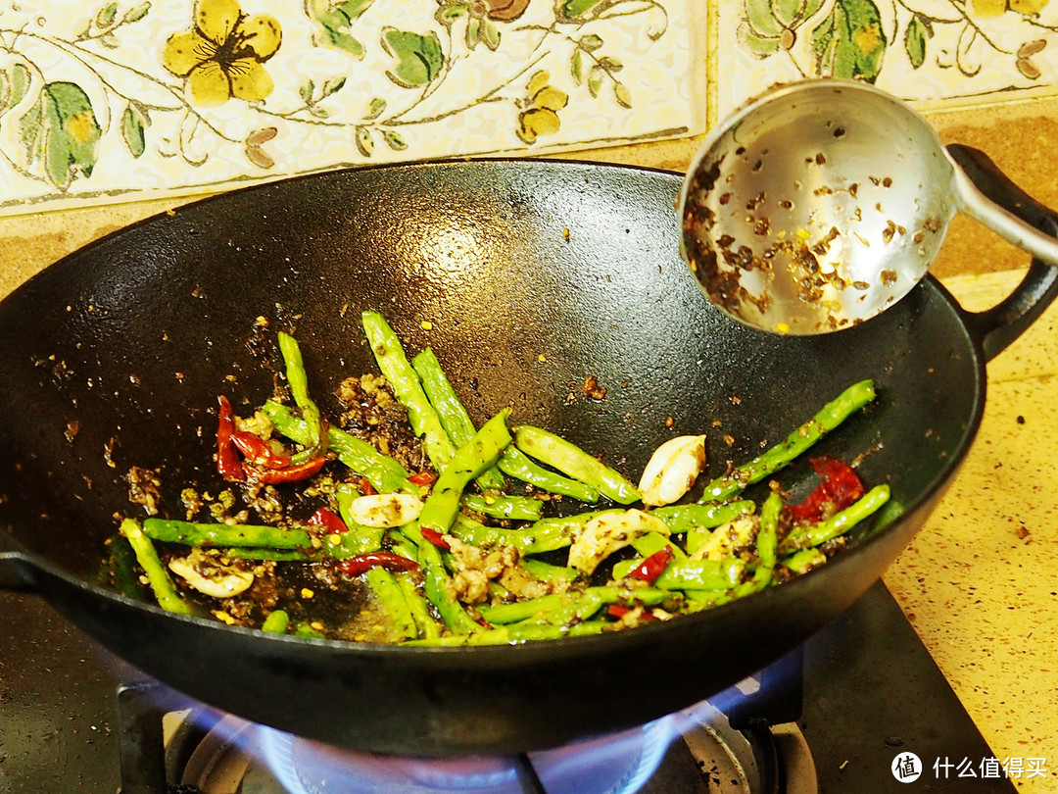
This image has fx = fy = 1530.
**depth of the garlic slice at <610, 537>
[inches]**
Seen from the camera, the garlic slice at <610, 537> lies at a depth of 20.1 inches.

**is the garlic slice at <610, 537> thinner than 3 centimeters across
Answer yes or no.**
yes

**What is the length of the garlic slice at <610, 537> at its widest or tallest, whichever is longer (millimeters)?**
Lengthwise, the garlic slice at <610, 537> comes in at around 31 millimeters.

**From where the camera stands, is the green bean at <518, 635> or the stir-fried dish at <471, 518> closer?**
Of the two, the green bean at <518, 635> and the stir-fried dish at <471, 518>, the one nearest the camera is the green bean.

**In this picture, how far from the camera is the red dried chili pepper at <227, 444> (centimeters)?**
The red dried chili pepper at <227, 444> is at a depth of 53.8 centimeters.

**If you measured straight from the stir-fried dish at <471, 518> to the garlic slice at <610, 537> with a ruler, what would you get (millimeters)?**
Measured in 3D, the distance from the stir-fried dish at <471, 518> to the garlic slice at <610, 537> is 57 millimeters.

